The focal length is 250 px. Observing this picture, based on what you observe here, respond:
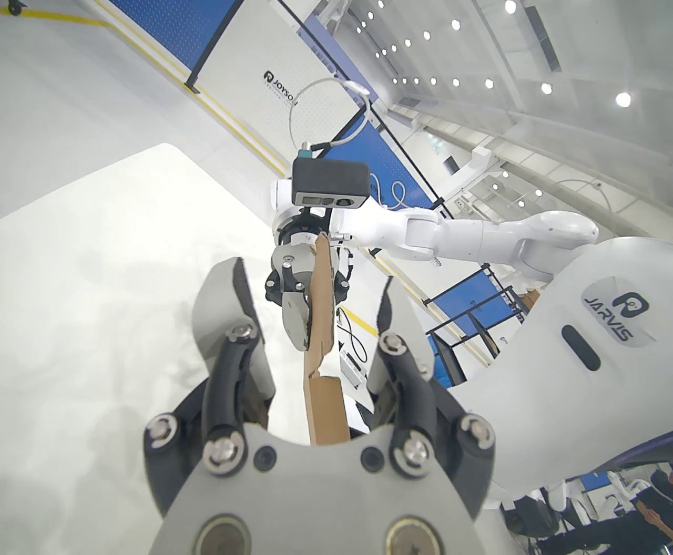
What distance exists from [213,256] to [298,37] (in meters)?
2.895

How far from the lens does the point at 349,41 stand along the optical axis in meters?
4.966

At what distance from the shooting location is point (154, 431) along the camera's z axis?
2.54 inches

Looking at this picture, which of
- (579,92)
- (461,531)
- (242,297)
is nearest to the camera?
(461,531)

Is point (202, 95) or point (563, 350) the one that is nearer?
point (563, 350)

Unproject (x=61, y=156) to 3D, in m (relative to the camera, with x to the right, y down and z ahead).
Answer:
(-1.151, -0.553, 1.015)

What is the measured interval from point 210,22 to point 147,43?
0.676 meters

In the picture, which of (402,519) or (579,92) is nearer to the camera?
(402,519)

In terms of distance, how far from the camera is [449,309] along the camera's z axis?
3840mm

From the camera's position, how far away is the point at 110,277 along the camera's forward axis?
316 millimetres

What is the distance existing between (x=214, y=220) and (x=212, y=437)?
1.823ft

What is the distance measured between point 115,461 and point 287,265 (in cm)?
24.9

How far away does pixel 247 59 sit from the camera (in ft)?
7.786

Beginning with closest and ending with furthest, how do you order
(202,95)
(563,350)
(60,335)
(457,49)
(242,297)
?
(242,297) < (60,335) < (563,350) < (202,95) < (457,49)

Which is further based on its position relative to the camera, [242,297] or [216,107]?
[216,107]

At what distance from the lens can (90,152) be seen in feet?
3.761

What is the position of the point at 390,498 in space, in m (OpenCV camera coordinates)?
(0.015, 0.046, 0.051)

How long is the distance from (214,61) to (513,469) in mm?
3505

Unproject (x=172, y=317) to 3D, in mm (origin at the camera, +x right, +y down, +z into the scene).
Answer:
(-212, 50, 352)

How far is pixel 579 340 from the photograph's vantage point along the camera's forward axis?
0.315m

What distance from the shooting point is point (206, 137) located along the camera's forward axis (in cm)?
211.6

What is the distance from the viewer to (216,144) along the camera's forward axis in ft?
7.159

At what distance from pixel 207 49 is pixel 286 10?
2.766ft
